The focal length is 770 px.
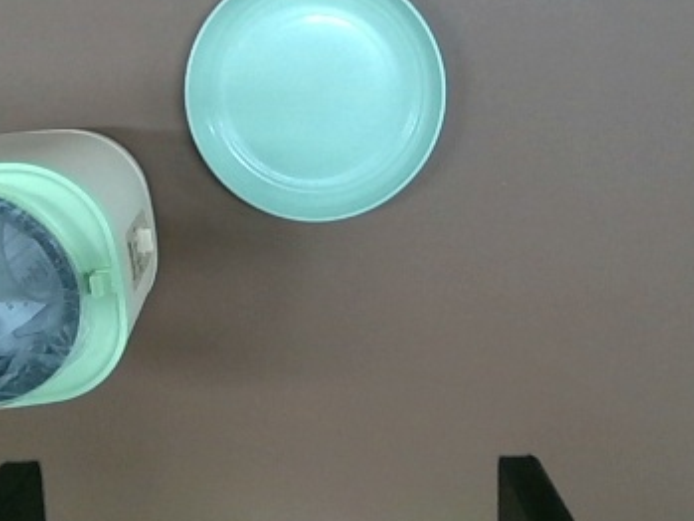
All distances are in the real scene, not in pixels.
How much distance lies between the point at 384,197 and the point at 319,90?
0.099 m

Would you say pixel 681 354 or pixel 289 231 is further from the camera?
pixel 681 354

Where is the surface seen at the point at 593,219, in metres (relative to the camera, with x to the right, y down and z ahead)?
(0.206, -0.035, 0.646)

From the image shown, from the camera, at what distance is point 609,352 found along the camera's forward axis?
2.266 feet

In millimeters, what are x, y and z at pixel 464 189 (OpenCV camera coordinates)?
(96, -59, 632)

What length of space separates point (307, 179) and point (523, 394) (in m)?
0.278

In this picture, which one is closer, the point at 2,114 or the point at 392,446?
the point at 2,114

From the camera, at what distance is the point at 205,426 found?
27.58 inches

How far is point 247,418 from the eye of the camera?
70.0 cm

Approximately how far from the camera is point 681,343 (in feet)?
2.265

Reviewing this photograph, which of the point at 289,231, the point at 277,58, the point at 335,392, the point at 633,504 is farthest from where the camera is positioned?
the point at 633,504

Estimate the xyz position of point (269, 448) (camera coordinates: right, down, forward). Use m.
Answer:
(-0.071, 0.168, 0.711)

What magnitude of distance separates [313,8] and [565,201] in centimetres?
26.1

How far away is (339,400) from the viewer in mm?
697

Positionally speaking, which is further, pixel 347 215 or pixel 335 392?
pixel 335 392

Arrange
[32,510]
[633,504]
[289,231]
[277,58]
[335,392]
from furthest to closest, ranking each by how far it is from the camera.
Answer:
1. [633,504]
2. [335,392]
3. [289,231]
4. [277,58]
5. [32,510]

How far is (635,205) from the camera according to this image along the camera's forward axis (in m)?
0.643

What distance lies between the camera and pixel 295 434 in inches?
27.84

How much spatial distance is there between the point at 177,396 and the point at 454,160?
31.8cm

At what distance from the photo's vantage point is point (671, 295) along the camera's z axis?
26.53 inches

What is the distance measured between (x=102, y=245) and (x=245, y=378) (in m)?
0.257

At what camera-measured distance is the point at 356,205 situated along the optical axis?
61.3 cm

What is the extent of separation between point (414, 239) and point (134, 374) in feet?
0.893
